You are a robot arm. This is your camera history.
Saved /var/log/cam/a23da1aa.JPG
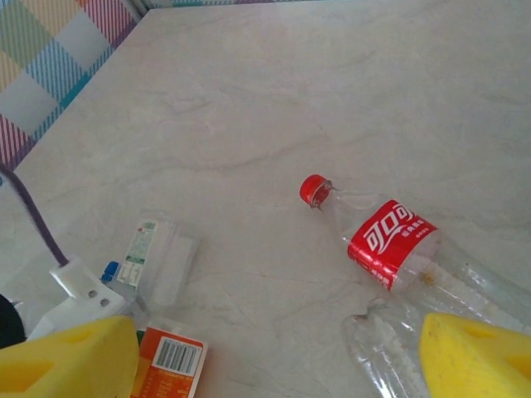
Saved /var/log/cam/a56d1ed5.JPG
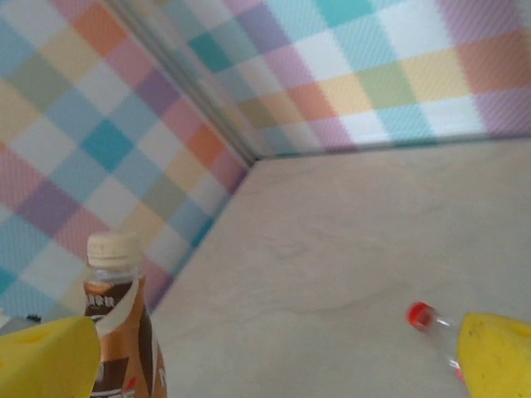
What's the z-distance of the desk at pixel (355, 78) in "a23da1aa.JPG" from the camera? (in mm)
Approximately 495 mm.
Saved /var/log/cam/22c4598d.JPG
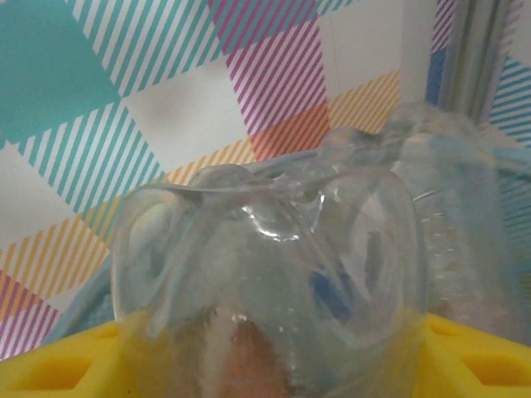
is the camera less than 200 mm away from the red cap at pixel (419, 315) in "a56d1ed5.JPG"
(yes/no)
no
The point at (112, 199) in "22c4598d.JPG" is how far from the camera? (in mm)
About 362 mm.
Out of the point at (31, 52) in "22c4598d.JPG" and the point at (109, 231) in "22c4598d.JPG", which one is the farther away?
The point at (109, 231) in "22c4598d.JPG" is the farther one.
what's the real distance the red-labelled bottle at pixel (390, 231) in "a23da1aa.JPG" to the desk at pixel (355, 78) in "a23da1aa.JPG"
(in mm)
I get 262 mm.
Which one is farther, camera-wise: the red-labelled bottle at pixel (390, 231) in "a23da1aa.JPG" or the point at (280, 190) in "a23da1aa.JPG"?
The point at (280, 190) in "a23da1aa.JPG".
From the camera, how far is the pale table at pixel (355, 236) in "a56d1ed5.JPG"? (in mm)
It's roughly 647 mm from the lens.
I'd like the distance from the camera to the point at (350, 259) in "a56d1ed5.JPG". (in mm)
The point at (350, 259) in "a56d1ed5.JPG" sits about 620 mm away.
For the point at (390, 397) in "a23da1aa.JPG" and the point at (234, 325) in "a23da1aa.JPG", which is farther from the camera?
The point at (234, 325) in "a23da1aa.JPG", I'd say.
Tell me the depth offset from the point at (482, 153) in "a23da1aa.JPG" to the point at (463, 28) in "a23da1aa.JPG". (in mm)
My estimate is 96 mm.
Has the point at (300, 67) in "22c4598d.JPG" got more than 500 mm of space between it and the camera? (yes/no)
no
